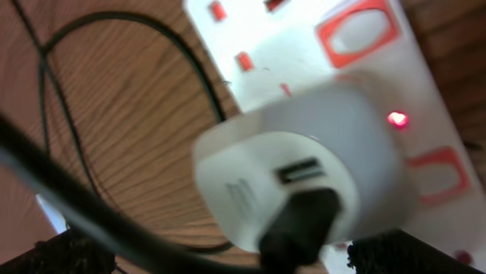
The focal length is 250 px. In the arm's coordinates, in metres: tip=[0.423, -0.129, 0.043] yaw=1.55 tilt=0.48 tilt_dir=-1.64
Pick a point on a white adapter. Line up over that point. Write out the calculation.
White adapter: pixel (313, 143)
Spot straight below the gripper: (240, 226)
Error right in the picture ≈ 0.024 m
Error up in the picture ≈ 0.045 m
Picture right, in the arm's axes = (cos(yaw), sin(yaw)) = (cos(1.55), sin(1.55)) = (0.021, 1.000)
Picture up, in the arm's axes = (-sin(yaw), cos(yaw)) = (-1.000, 0.021)
Move = error right × picture right + error up × picture up = 0.024 × (0.021, 1.000) + 0.045 × (-1.000, 0.021) = (-0.044, 0.025) m
Target = tip + move = (0.423, -0.129) + (-0.044, 0.025) = (0.379, -0.104) m
Length of the move = √((-0.044)² + 0.025²) = 0.051 m
Lined up before the move (within 0.02 m)? 0.051 ≥ 0.02, so no
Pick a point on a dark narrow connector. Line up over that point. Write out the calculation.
Dark narrow connector: pixel (306, 170)
Spot straight below the gripper: (240, 226)
Error right in the picture ≈ 0.023 m
Error up in the picture ≈ 0.037 m
Picture right, in the arm's axes = (cos(yaw), sin(yaw)) = (cos(1.55), sin(1.55)) = (0.021, 1.000)
Picture up, in the arm's axes = (-sin(yaw), cos(yaw)) = (-1.000, 0.021)
Move = error right × picture right + error up × picture up = 0.023 × (0.021, 1.000) + 0.037 × (-1.000, 0.021) = (-0.037, 0.024) m
Target = tip + move = (0.423, -0.129) + (-0.037, 0.024) = (0.386, -0.105) m
Length of the move = √((-0.037)² + 0.024²) = 0.044 m
Lined up before the move (within 0.02 m)? 0.044 ≥ 0.02, so no
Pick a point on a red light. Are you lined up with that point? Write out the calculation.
Red light: pixel (397, 117)
Spot straight below the gripper: (240, 226)
Error right in the picture ≈ 0.044 m
Error up in the picture ≈ 0.044 m
Picture right, in the arm's axes = (cos(yaw), sin(yaw)) = (cos(1.55), sin(1.55)) = (0.021, 1.000)
Picture up, in the arm's axes = (-sin(yaw), cos(yaw)) = (-1.000, 0.021)
Move = error right × picture right + error up × picture up = 0.044 × (0.021, 1.000) + 0.044 × (-1.000, 0.021) = (-0.043, 0.045) m
Target = tip + move = (0.423, -0.129) + (-0.043, 0.045) = (0.380, -0.084) m
Length of the move = √((-0.043)² + 0.045²) = 0.062 m
Lined up (within 0.02 m)? 0.062 ≥ 0.02, so no
